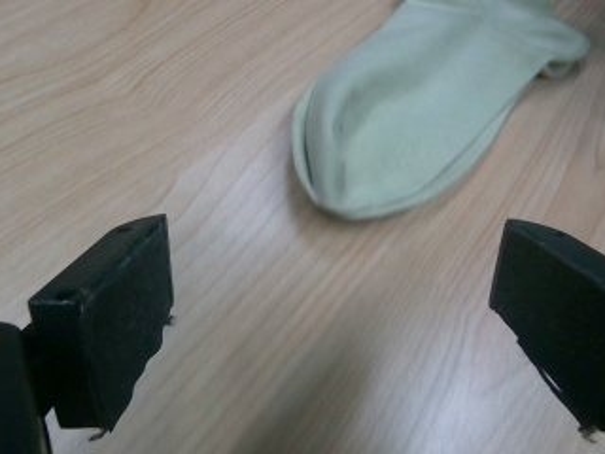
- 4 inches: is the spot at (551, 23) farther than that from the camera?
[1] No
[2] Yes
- 2
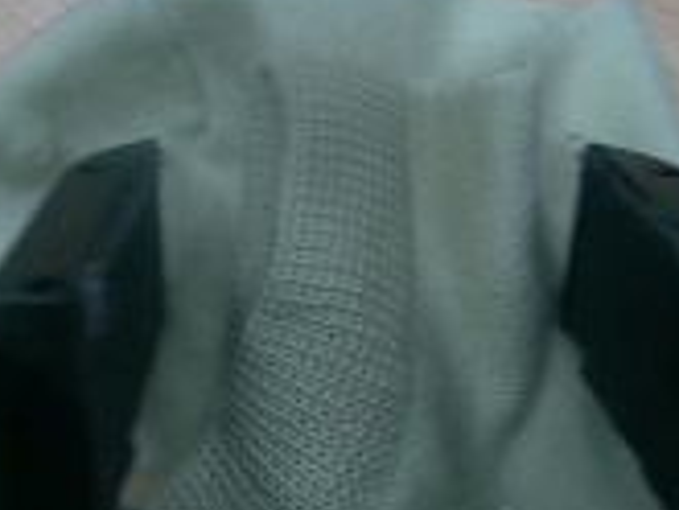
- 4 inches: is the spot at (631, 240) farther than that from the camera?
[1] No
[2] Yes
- 1
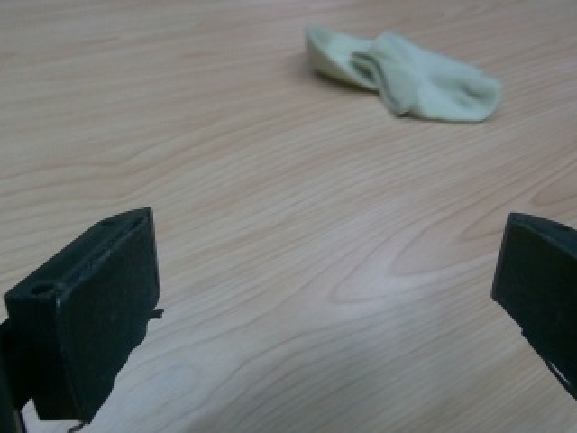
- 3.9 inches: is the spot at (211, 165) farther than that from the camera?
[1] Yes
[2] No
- 1
